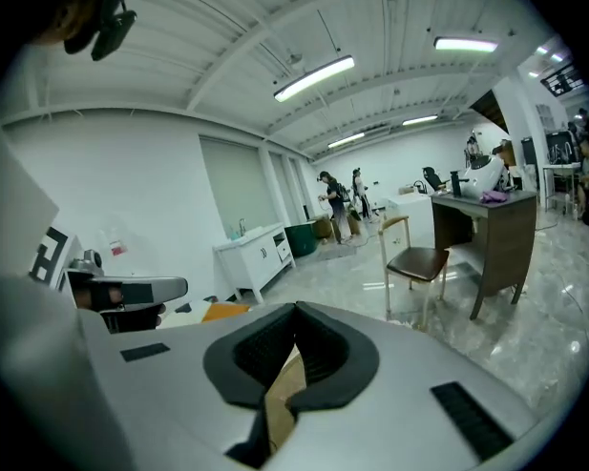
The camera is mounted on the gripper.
Operator: Depth check: which is nearer the camera, pixel (396,293) or pixel (285,256)?
Robot: Pixel (396,293).
Operator: Tell me the distance from the viewpoint to the chair at (414,263).
Robot: Around 0.76 metres.
Operator: Estimate the distance from the camera to pixel (301,130).
Robot: Around 3.15 metres.
Operator: Pixel (423,155) — depth?
Robot: Around 3.16 metres.
Operator: Is pixel (368,158) or is pixel (249,192) the farther one from the camera?
Robot: Pixel (368,158).
Operator: How much distance separates the camera from pixel (165,239)?
Robot: Around 1.23 metres.
